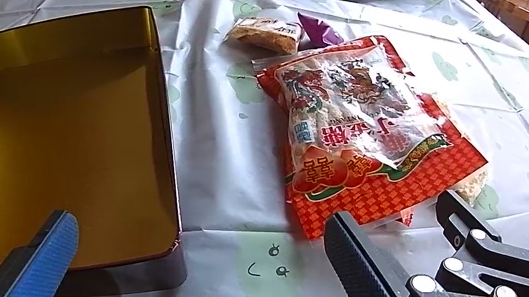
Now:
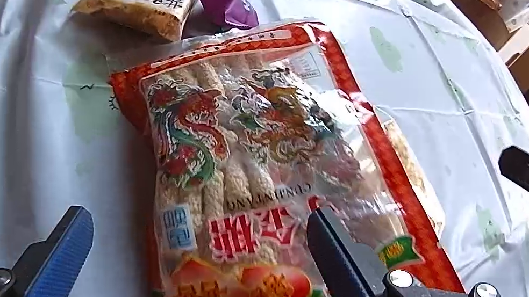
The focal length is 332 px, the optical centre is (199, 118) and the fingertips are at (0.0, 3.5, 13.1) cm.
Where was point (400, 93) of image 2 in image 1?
[456, 94]
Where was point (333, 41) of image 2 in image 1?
[389, 44]
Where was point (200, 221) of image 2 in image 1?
[316, 129]
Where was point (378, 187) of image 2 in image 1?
[420, 111]
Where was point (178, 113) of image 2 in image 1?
[300, 81]
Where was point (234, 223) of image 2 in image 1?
[335, 129]
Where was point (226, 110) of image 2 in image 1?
[327, 79]
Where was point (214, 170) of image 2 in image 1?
[322, 106]
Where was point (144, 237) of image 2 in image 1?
[281, 150]
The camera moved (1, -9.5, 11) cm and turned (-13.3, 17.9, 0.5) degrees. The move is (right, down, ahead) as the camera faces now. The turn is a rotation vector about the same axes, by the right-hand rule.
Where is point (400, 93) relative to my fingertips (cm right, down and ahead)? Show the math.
In image 1: (456, 94)
Lens distortion: too large to triangulate
Depth by eye ≈ 29.2 cm
Right of the camera ≈ 20.4 cm
Down from the camera ≈ -2.6 cm
From the fingertips = (right, down, depth) - fingertips = (20.4, -2.6, 29.2) - (0.0, 3.5, 13.1) = (20.4, -6.1, 16.1) cm
Between the fingers? no
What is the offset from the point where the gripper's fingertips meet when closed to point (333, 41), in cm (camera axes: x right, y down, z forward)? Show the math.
In image 1: (389, 44)
Lens distortion: too large to triangulate
Depth by eye ≈ 19.2 cm
Right of the camera ≈ 8.4 cm
Down from the camera ≈ -4.9 cm
From the fingertips = (right, down, depth) - fingertips = (8.4, -4.9, 19.2) - (0.0, 3.5, 13.1) = (8.4, -8.4, 6.1) cm
Between the fingers? no
